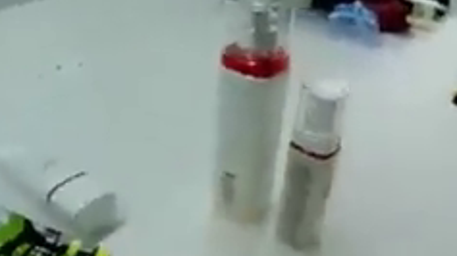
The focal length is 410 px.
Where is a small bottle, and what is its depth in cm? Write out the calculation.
Position in the image: (317, 129)
Edge pixels: (288, 158), (333, 168)
Apparent size = √((333 − 288)² + (168 − 158)²) = 46 px
Physical size ≈ 2.9 cm
Depth = focal length × physical size ÷ apparent size = 410 × 2.9 ÷ 46 = 25.8 cm
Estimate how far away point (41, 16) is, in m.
0.821
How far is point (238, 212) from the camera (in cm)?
30.9
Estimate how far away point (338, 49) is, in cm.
70.7
